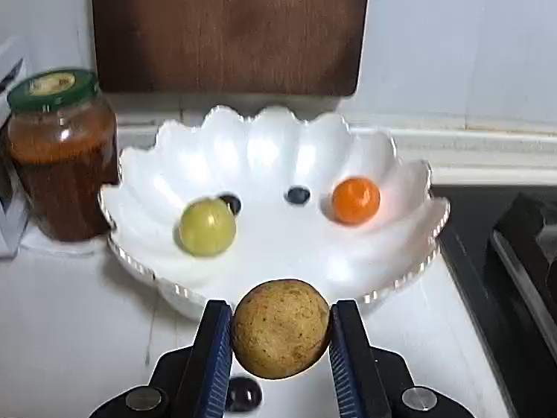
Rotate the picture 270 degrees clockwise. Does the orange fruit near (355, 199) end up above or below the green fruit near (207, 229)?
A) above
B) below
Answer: A
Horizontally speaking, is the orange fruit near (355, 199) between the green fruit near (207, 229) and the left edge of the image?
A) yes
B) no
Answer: B
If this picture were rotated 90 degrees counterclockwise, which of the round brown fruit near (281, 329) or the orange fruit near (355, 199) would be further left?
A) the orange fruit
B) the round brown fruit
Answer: A
